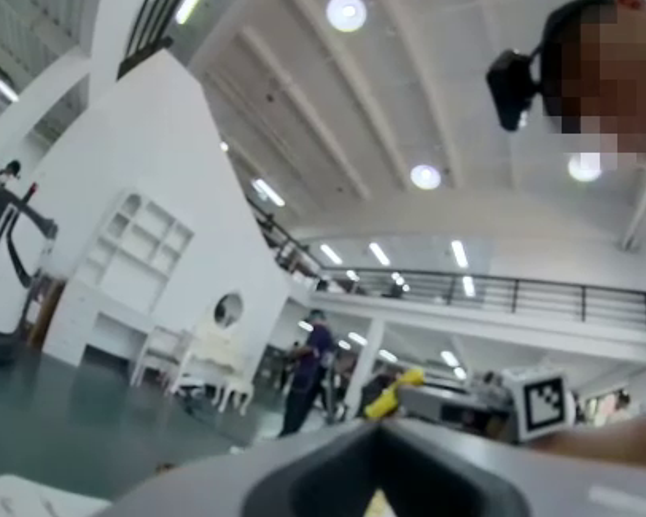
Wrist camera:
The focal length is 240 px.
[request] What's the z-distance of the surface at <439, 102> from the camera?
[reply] Depth: 4.09 m.
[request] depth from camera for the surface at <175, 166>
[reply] 2.90 m.
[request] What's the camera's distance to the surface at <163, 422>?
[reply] Somewhere near 1.66 m.
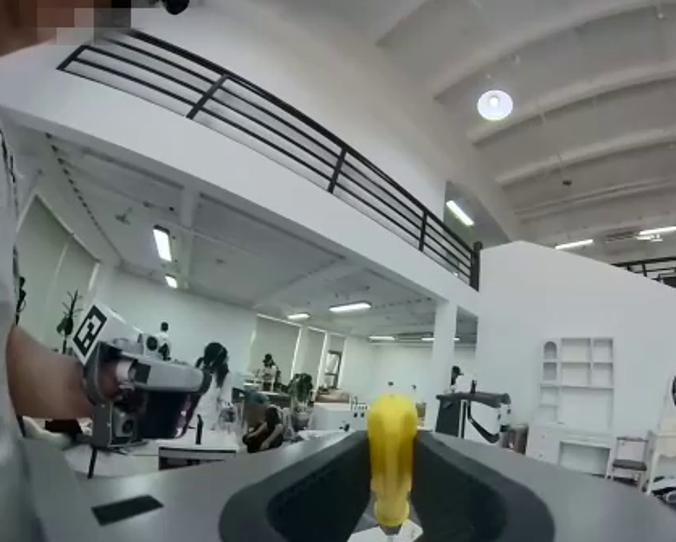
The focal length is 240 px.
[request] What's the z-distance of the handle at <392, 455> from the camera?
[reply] Depth: 0.09 m.
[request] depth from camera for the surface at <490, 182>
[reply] 4.92 m.
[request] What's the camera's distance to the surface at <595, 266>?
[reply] Somewhere near 2.21 m.
